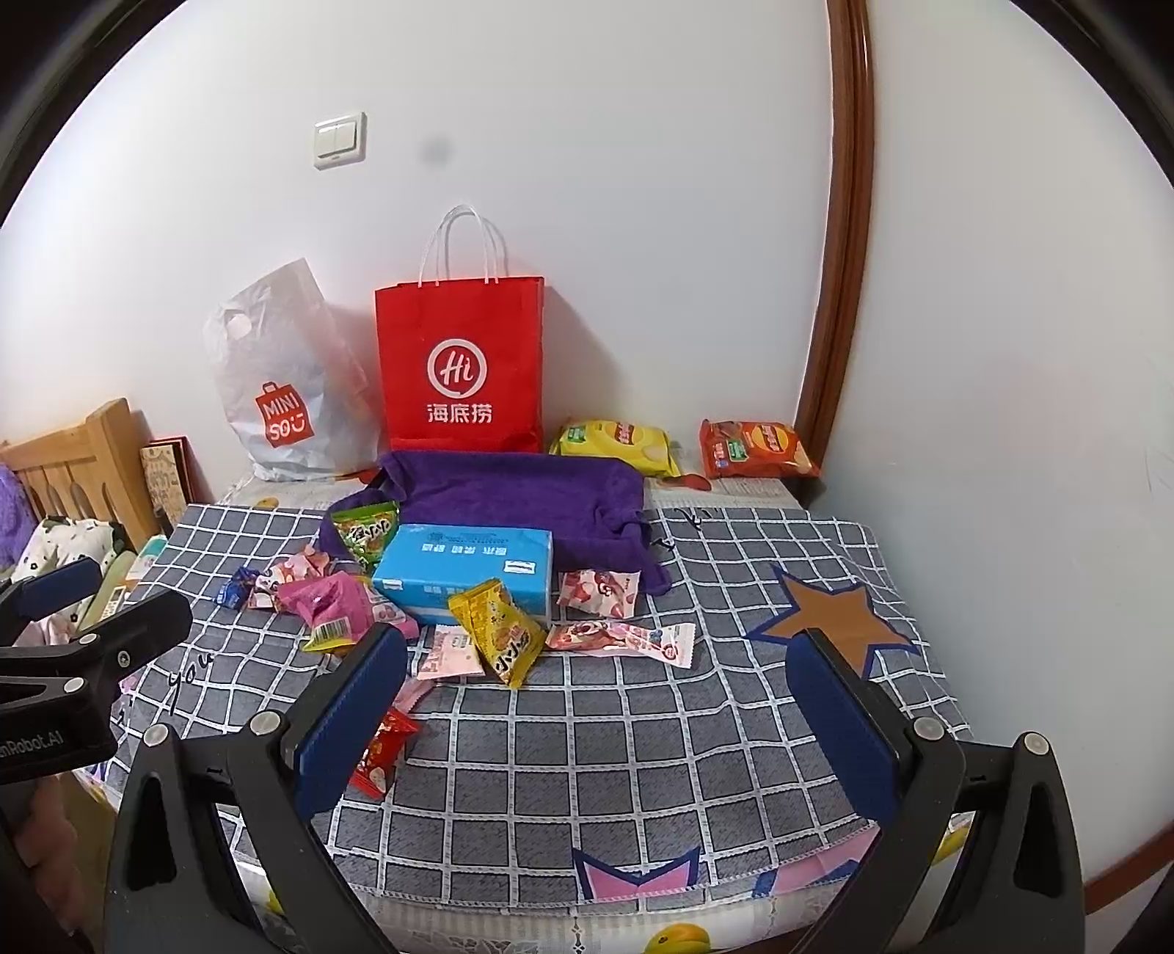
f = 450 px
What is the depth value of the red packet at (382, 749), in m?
0.252 metres
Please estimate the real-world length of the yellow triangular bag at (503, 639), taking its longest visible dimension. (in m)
0.082 metres
